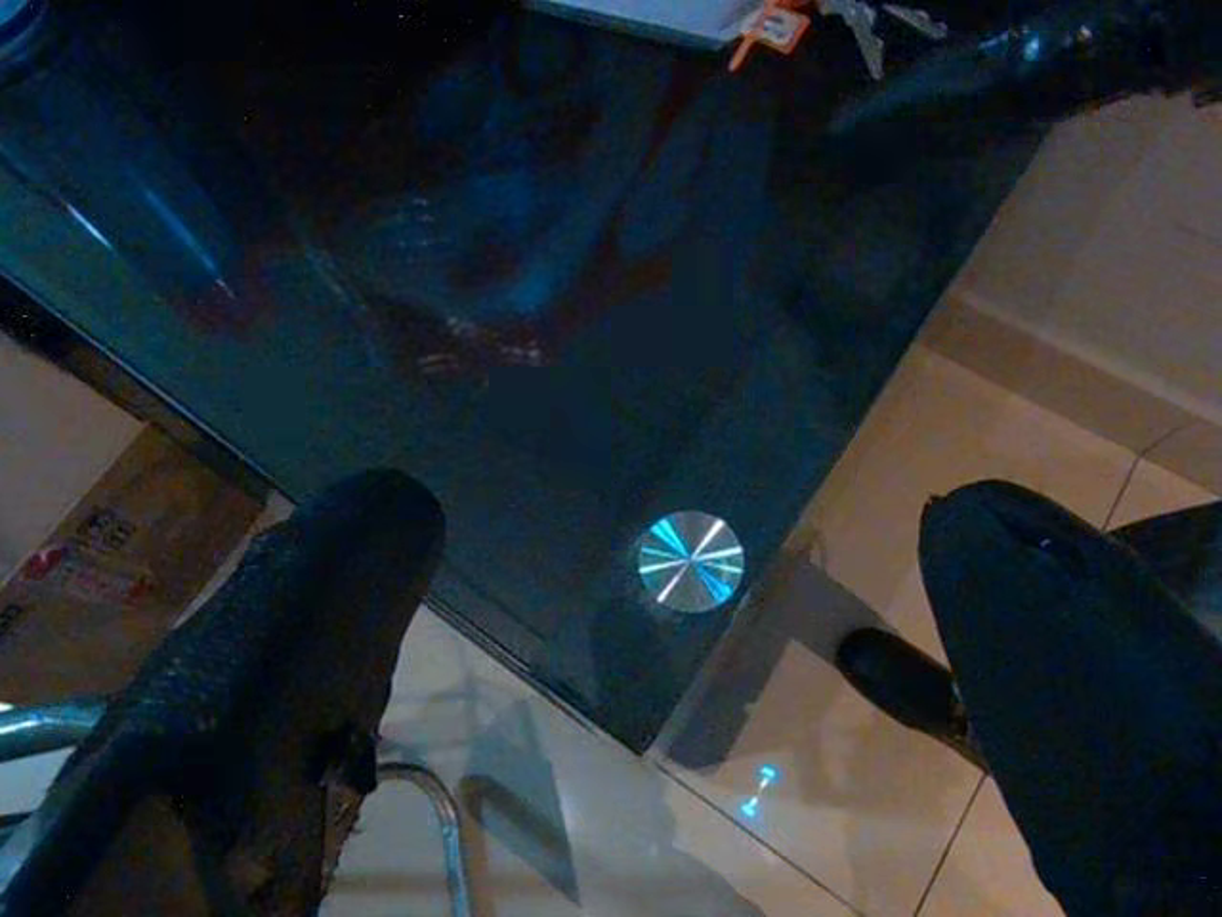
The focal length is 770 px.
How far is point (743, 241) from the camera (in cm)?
24.3
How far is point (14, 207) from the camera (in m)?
0.27
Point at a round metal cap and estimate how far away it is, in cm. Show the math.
Location: (690, 558)
Edges: (638, 561), (743, 561)
Apparent size = 743 − 638 = 105 px
Real size ≈ 2.8 cm
Distance = focal length × real size ÷ apparent size = 770 × 2.8 ÷ 105 = 20.5 cm
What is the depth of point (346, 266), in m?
0.25
